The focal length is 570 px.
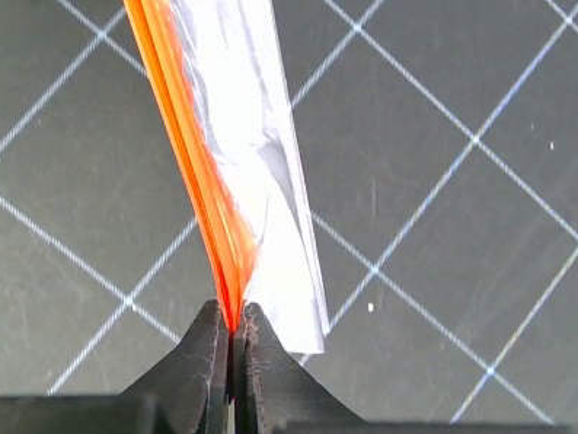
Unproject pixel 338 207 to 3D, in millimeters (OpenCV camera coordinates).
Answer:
(30, -5, 353)

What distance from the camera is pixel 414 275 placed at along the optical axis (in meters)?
0.36

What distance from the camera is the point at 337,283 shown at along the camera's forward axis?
35.1cm

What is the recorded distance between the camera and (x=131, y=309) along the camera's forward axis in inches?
12.56

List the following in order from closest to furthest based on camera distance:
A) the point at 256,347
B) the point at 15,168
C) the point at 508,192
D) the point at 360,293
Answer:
the point at 256,347 → the point at 15,168 → the point at 360,293 → the point at 508,192

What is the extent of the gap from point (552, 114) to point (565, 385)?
18.1 cm

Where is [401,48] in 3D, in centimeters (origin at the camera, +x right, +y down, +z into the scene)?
(6.9, -10.5, 36.8)

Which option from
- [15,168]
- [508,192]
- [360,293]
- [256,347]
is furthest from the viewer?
[508,192]

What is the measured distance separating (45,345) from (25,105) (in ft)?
0.44

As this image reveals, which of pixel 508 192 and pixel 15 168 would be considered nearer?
pixel 15 168

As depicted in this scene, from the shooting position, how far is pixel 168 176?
0.33 metres

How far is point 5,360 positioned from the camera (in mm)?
300

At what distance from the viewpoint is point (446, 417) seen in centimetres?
36.6

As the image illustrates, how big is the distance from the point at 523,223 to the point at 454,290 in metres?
0.07

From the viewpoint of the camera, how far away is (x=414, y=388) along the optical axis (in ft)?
1.19

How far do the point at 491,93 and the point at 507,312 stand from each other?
5.59 inches

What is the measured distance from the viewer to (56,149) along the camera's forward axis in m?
0.31

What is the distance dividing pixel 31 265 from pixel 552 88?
0.35 m

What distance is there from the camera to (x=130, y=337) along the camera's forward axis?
12.52 inches

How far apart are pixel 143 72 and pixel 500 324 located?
0.897ft

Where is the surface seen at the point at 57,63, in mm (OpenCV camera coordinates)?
(-130, -86, 314)

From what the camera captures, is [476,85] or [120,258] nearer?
[120,258]

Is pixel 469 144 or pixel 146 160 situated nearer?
pixel 146 160
